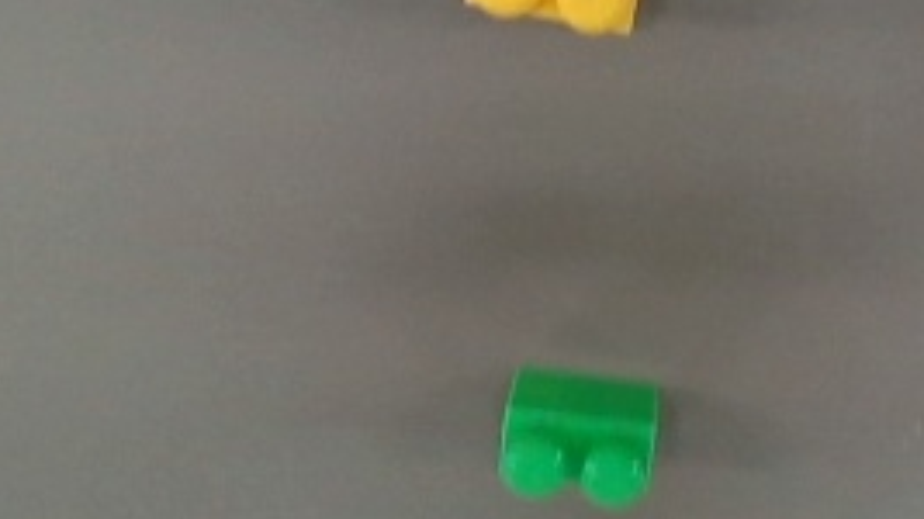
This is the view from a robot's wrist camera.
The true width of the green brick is 6.2 centimetres.
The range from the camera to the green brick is 54.7 centimetres.
